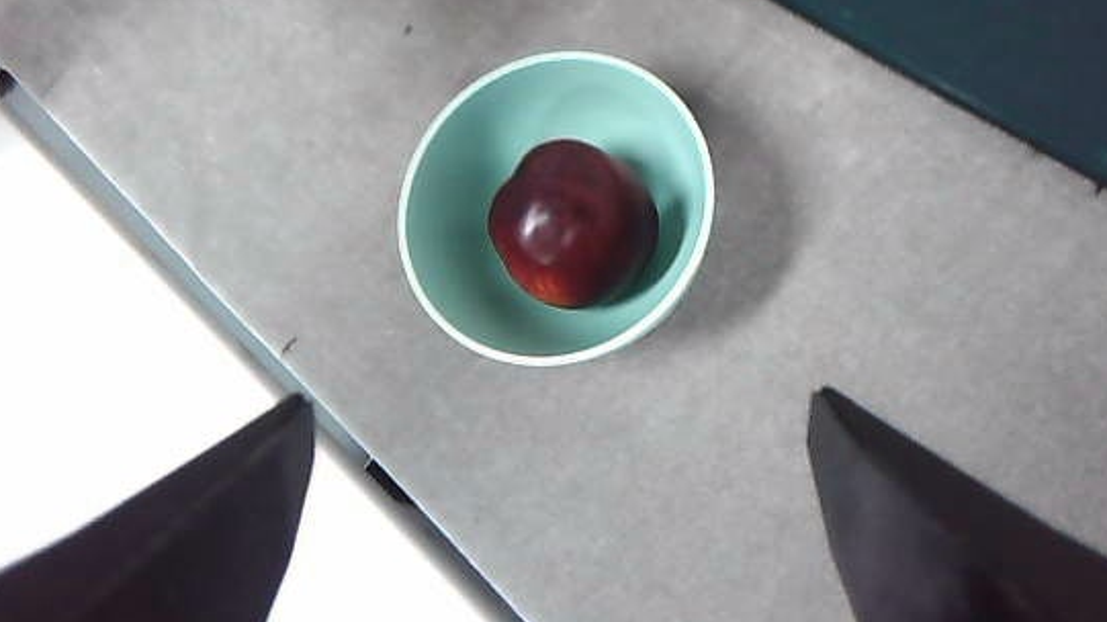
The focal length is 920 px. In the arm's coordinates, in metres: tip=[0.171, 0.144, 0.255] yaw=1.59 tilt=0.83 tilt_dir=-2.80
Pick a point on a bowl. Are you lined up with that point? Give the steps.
Bowl: pixel (440, 267)
Where the gripper would land, going straight down: (773, 532)
Error right in the picture ≈ -0.110 m
Error up in the picture ≈ 0.092 m
Picture right, in the arm's axes = (cos(yaw), sin(yaw)) = (cos(1.59), sin(1.59)) = (-0.019, 1.000)
Picture up, in the arm's axes = (-sin(yaw), cos(yaw)) = (-1.000, -0.019)
Move = error right × picture right + error up × picture up = -0.110 × (-0.019, 1.000) + 0.092 × (-1.000, -0.019) = (-0.090, -0.112) m
Target = tip + move = (0.171, 0.144) + (-0.090, -0.112) = (0.081, 0.032) m
Distance to move = √((-0.090)² + (-0.112)²) = 0.144 m
Lined up (within 0.02 m)? 0.144 ≥ 0.02, so no
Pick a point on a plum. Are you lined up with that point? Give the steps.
Plum: pixel (569, 219)
Where the gripper would land, going straight down: (773, 532)
Error right in the picture ≈ -0.054 m
Error up in the picture ≈ 0.100 m
Picture right, in the arm's axes = (cos(yaw), sin(yaw)) = (cos(1.59), sin(1.59)) = (-0.019, 1.000)
Picture up, in the arm's axes = (-sin(yaw), cos(yaw)) = (-1.000, -0.019)
Move = error right × picture right + error up × picture up = -0.054 × (-0.019, 1.000) + 0.100 × (-1.000, -0.019) = (-0.099, -0.056) m
Target = tip + move = (0.171, 0.144) + (-0.099, -0.056) = (0.072, 0.088) m
Distance to move = √((-0.099)² + (-0.056)²) = 0.114 m
Lined up (within 0.02 m)? 0.114 ≥ 0.02, so no
